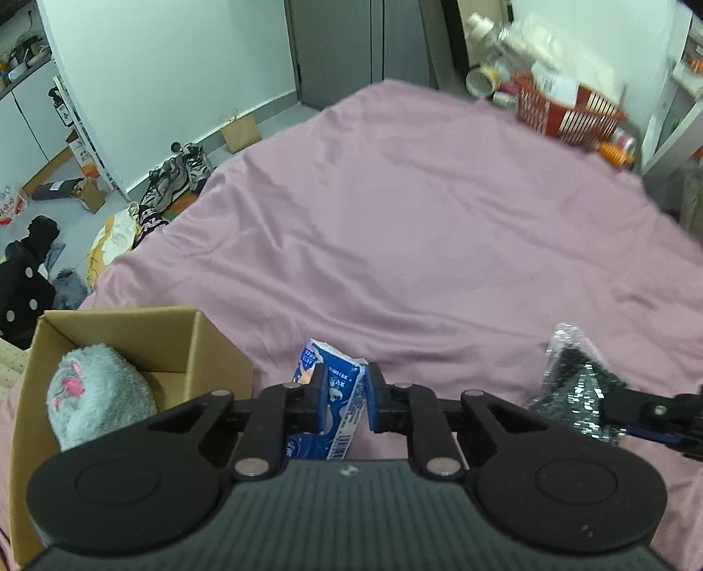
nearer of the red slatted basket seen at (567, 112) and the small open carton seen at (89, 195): The red slatted basket
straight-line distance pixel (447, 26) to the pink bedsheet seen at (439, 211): 455 millimetres
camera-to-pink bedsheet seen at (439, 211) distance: 292 millimetres
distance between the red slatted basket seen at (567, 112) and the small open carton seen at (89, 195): 1501 millimetres
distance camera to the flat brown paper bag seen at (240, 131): 1128 millimetres
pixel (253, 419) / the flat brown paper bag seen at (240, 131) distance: 1308 millimetres
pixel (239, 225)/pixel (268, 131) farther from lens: Pixel (268, 131)
